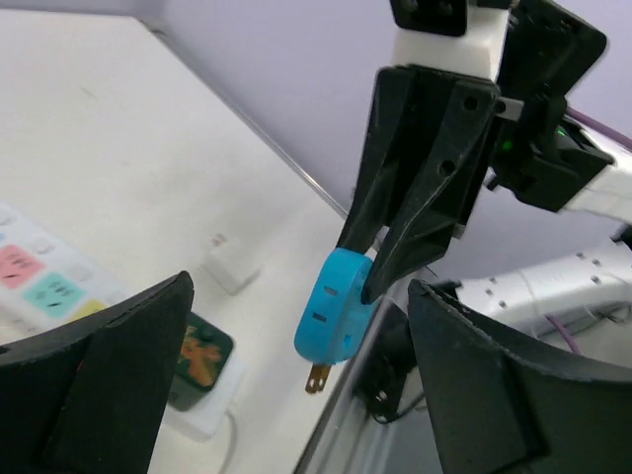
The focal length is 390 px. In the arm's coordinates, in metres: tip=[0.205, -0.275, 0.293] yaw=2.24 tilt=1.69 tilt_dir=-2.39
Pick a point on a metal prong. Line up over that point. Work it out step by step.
Metal prong: at (319, 374)
Spot straight below the gripper: (112, 472)
Offset right in the picture ≈ 0.042 m
Offset up in the picture ≈ -0.003 m
Picture right, in the arm's axes = (cos(yaw), sin(yaw)) = (cos(2.24), sin(2.24)) = (-0.620, 0.784)
Picture up, in the arm's axes = (-sin(yaw), cos(yaw)) = (-0.784, -0.620)
Move = offset right × picture right + offset up × picture up = 0.042 × (-0.620, 0.784) + (-0.003) × (-0.784, -0.620) = (-0.024, 0.035) m
New position = tip + move = (0.205, -0.275) + (-0.024, 0.035) = (0.181, -0.240) m
Distance to move = √((-0.024)² + 0.035²) = 0.042 m
Lined up before moving (within 0.02 m)? 0.042 ≥ 0.02, so no
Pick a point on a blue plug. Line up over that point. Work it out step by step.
Blue plug: at (334, 321)
Spot straight below the gripper: (112, 472)
Offset right in the picture ≈ 0.028 m
Offset up in the picture ≈ 0.005 m
Picture right, in the arm's axes = (cos(yaw), sin(yaw)) = (cos(2.24), sin(2.24)) = (-0.620, 0.784)
Picture up, in the arm's axes = (-sin(yaw), cos(yaw)) = (-0.784, -0.620)
Move = offset right × picture right + offset up × picture up = 0.028 × (-0.620, 0.784) + 0.005 × (-0.784, -0.620) = (-0.021, 0.019) m
New position = tip + move = (0.205, -0.275) + (-0.021, 0.019) = (0.184, -0.256) m
Distance to move = √((-0.021)² + 0.019²) = 0.028 m
Lined up before moving (within 0.02 m)? 0.028 ≥ 0.02, so no
